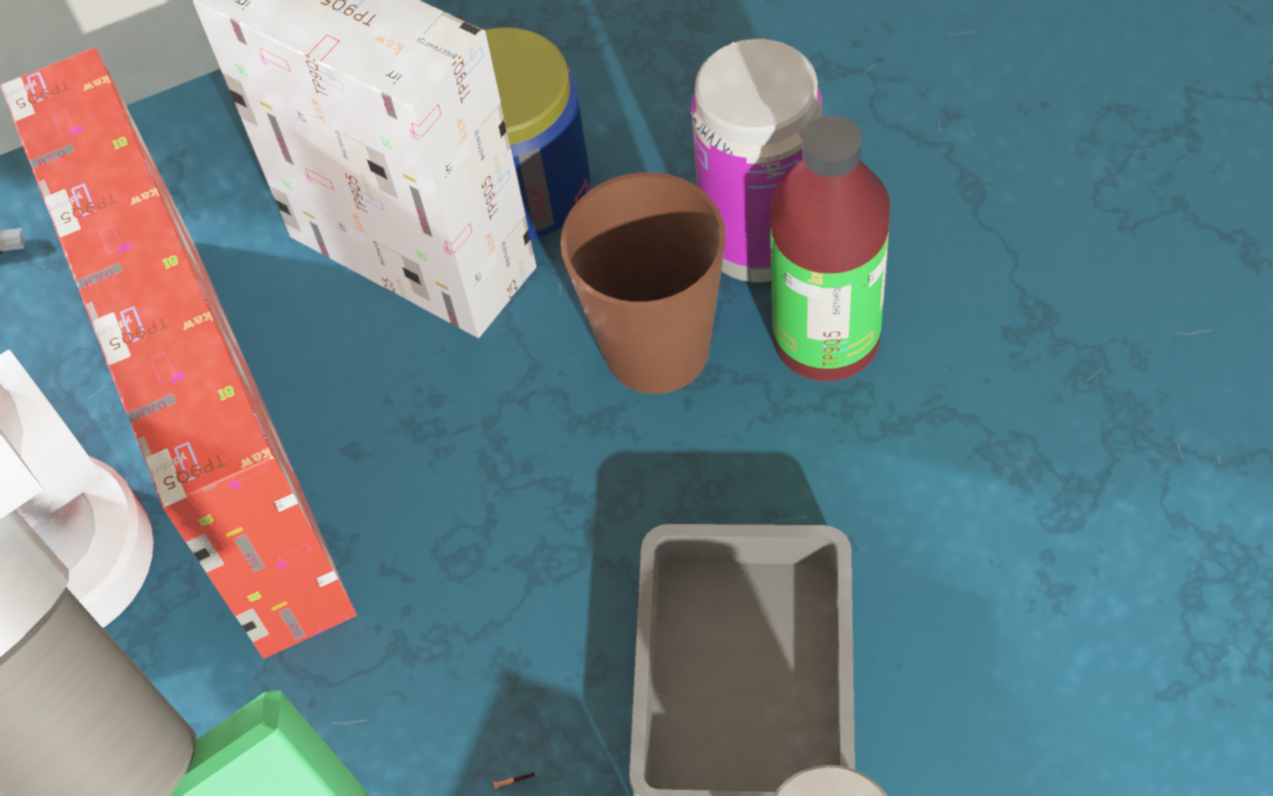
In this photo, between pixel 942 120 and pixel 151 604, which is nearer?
pixel 151 604

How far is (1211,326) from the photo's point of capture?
3.419 ft

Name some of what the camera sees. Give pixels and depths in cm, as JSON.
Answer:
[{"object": "bottle", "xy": [828, 256], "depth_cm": 93.4}, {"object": "jar", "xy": [751, 140], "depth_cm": 96.5}]

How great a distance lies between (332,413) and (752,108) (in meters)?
0.313

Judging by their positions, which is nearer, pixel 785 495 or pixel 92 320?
pixel 92 320

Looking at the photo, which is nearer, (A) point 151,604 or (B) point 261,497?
(B) point 261,497

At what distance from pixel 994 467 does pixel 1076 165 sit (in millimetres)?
226

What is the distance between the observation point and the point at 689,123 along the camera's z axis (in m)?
1.152

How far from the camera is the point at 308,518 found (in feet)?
3.031

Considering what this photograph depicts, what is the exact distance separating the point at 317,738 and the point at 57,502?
0.408 meters

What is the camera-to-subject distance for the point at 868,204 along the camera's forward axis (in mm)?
926

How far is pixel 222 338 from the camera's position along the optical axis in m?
0.868

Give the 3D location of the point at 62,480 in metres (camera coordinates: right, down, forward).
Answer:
(-0.296, 0.042, 0.905)

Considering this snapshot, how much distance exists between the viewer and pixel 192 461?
0.833m

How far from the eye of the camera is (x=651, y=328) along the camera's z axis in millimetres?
968

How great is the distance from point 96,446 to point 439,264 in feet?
0.782

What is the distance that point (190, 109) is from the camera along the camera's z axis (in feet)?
3.908

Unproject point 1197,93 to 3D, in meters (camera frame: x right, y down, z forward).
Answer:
(0.362, -0.197, 1.133)
